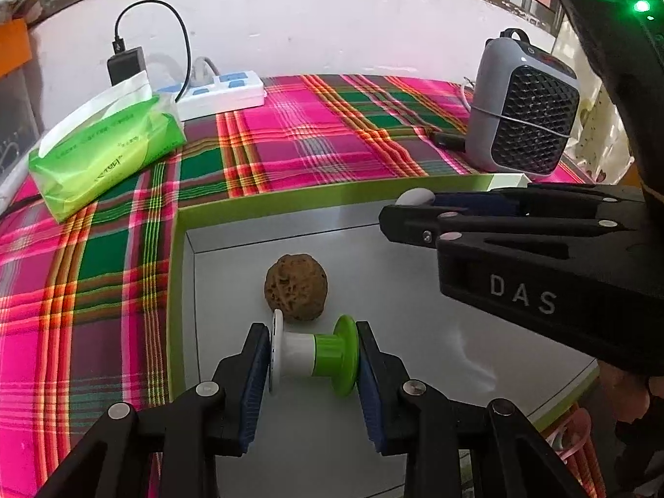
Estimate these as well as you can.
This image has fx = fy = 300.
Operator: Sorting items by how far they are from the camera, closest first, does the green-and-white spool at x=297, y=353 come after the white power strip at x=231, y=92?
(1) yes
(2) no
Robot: 2
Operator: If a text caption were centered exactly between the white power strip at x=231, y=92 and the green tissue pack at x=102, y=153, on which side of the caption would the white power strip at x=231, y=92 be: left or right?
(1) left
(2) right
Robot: 2
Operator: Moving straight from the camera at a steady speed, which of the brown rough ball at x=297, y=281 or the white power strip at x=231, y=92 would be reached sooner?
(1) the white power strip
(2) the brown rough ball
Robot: 2
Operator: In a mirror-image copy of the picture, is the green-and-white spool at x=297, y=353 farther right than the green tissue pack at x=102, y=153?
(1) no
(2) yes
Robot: 1
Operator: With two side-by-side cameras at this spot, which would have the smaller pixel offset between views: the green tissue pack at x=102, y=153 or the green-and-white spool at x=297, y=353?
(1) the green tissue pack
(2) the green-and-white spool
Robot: 1
